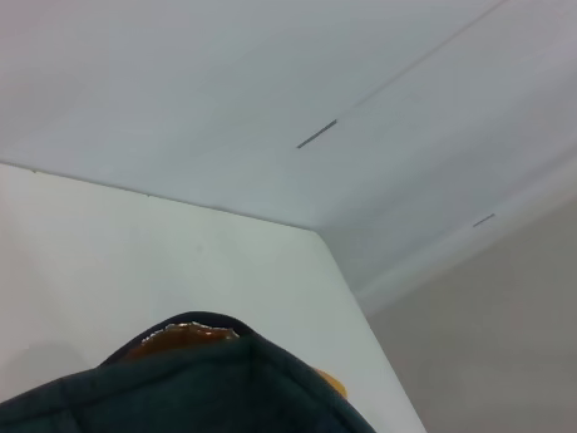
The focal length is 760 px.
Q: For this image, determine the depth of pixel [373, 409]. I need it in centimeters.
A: 77.5 centimeters
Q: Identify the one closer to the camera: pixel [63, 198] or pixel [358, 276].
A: Pixel [63, 198]
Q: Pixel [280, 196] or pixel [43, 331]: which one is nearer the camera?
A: Pixel [43, 331]
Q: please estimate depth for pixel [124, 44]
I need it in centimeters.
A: 43.2 centimeters
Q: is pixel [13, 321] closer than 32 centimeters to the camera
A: No
